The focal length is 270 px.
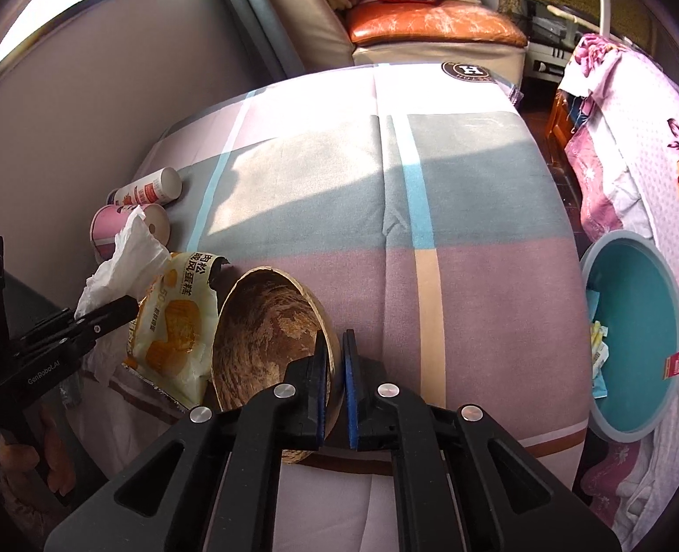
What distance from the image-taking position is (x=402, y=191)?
0.653 feet

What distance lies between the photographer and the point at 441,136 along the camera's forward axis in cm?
21.3

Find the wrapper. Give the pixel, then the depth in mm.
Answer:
[177,322], 184 mm

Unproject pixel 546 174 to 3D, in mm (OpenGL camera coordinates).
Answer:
(182, 87, -172)

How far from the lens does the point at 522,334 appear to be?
0.139 m

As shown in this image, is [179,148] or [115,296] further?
[179,148]

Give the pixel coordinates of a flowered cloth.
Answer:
(636, 134)

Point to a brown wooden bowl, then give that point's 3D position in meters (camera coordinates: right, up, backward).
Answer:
(260,331), at (-0.049, -0.035, -0.160)

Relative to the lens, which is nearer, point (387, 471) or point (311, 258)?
point (387, 471)

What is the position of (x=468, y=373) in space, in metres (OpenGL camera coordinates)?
(0.077, -0.058, -0.141)

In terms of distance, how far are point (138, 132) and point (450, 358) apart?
65.9 cm

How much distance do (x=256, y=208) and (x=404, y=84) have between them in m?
0.231

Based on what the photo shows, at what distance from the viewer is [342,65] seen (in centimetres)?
72.1

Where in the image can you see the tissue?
(129, 256)

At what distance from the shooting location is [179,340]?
0.586 feet

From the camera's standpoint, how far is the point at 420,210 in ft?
0.621

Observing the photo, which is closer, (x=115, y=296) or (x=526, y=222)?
(x=115, y=296)

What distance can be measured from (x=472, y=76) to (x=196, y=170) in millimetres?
378

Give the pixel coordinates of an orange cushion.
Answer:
(435, 20)

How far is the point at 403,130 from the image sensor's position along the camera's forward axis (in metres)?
0.225

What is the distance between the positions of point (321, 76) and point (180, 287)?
1.088 ft

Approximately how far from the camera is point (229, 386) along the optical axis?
0.505ft

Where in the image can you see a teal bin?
(633, 331)
